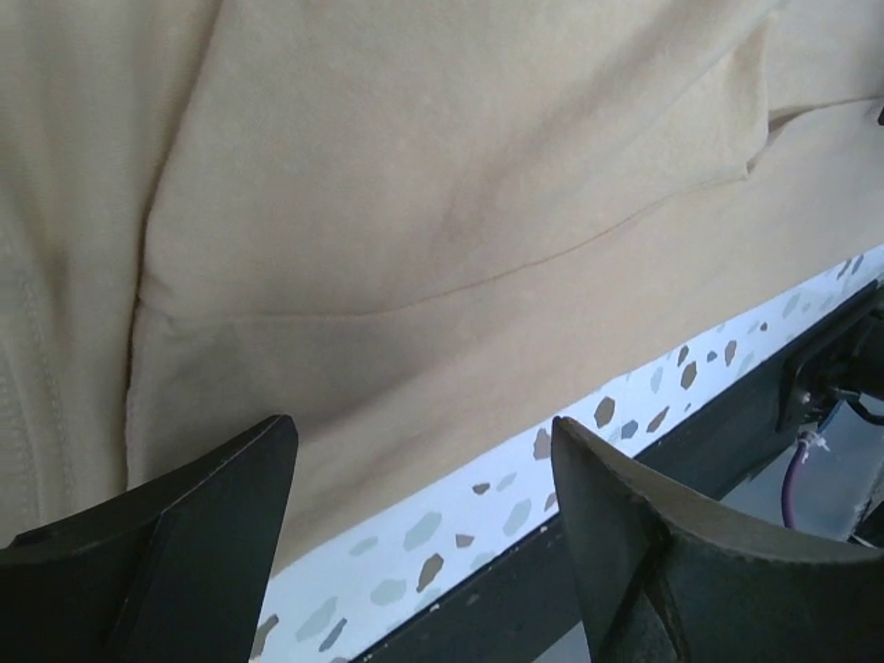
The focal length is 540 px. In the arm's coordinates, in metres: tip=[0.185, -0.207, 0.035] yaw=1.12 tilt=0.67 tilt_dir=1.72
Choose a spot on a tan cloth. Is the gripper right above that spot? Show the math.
Tan cloth: pixel (421, 207)
Where the gripper would land: (372, 376)
Offset right in the picture ≈ 0.019 m
Offset up in the picture ≈ 0.051 m
Picture right, in the arm's axes = (cos(yaw), sin(yaw)) = (cos(1.12), sin(1.12)) = (0.436, 0.900)
Picture up, in the arm's axes = (-sin(yaw), cos(yaw)) = (-0.900, 0.436)
Move = offset right * picture right + offset up * picture up = 0.019 * (0.436, 0.900) + 0.051 * (-0.900, 0.436) = (-0.038, 0.039) m
Target = tip + move = (0.185, -0.207) + (-0.038, 0.039) = (0.147, -0.168) m
Length of the move = sqrt((-0.038)^2 + 0.039^2) = 0.054 m
Lined up (within 0.02 m)? 0.054 >= 0.02, so no
